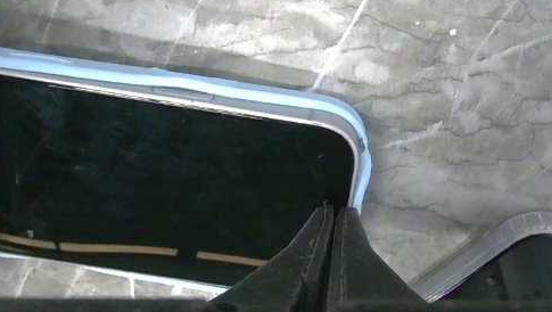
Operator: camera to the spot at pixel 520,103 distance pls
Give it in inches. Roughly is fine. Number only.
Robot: 5
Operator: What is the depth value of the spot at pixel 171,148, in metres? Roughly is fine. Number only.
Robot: 0.15
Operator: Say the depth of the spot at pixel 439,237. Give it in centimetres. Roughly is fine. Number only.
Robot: 16
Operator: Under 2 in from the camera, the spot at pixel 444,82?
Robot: no
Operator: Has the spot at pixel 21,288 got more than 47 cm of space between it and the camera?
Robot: no
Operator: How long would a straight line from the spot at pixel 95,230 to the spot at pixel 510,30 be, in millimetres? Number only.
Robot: 145
